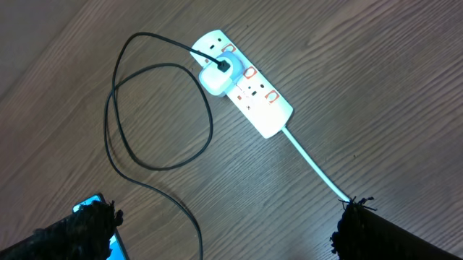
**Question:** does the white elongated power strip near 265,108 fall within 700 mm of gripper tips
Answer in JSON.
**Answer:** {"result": true}

